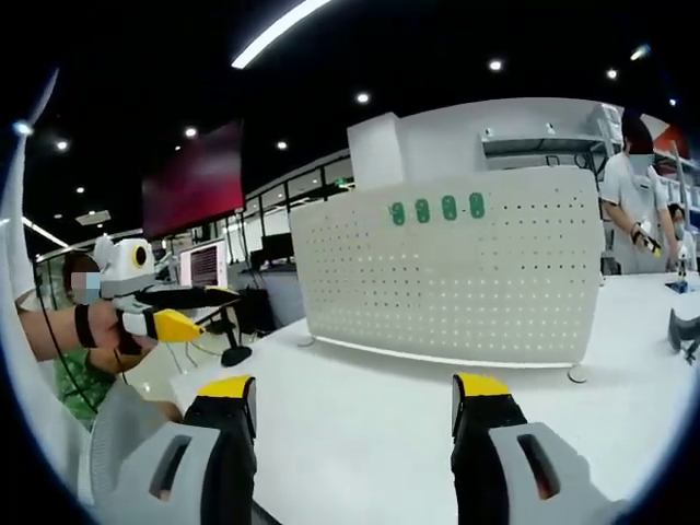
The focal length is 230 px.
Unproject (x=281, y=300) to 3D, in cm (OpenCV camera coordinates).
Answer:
(-80.2, 33.1, 248.5)

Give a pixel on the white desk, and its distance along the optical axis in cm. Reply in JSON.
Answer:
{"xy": [361, 422], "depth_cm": 31.2}

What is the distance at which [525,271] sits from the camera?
0.320 metres

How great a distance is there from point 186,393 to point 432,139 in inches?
124.48

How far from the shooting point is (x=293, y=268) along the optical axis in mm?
2505

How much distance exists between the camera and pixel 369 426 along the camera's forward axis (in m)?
0.304

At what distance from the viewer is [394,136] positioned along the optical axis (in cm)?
248.2

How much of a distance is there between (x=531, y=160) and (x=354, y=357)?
110.90 inches

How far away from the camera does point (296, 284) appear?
2.299 meters

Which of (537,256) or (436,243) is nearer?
(537,256)

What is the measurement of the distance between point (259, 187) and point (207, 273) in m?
4.646

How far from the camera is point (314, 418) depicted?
332 mm

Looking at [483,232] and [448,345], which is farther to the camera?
[448,345]

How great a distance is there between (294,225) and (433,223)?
37.3 cm

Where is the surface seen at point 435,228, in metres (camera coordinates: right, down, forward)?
(0.151, -0.078, 0.402)

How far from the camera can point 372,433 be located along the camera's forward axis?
28.5 centimetres

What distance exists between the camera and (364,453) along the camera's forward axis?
0.247 metres

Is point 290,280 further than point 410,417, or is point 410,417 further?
point 290,280
